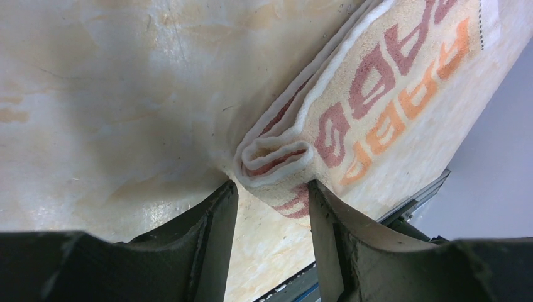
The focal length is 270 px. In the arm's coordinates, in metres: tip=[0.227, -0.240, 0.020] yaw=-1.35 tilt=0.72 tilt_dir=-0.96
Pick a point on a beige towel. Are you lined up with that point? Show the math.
Beige towel: pixel (345, 110)
Spot straight below the gripper: (271, 186)
Gap right in the image ≈ 0.058 m
Gap up in the image ≈ 0.028 m
Image right, in the arm's axes = (cos(yaw), sin(yaw)) = (cos(-1.35), sin(-1.35)) = (0.219, -0.976)
Image up, in the arm's axes = (-sin(yaw), cos(yaw)) = (0.976, 0.219)
Move = gap right · image right + gap up · image up = 0.058 · (0.219, -0.976) + 0.028 · (0.976, 0.219) = (0.040, -0.050) m
New position = tip + move = (0.227, -0.240) + (0.040, -0.050) = (0.267, -0.290) m
Length of the move = √(0.040² + (-0.050)²) = 0.064 m
Lined up (within 0.02 m)? 0.064 ≥ 0.02, so no
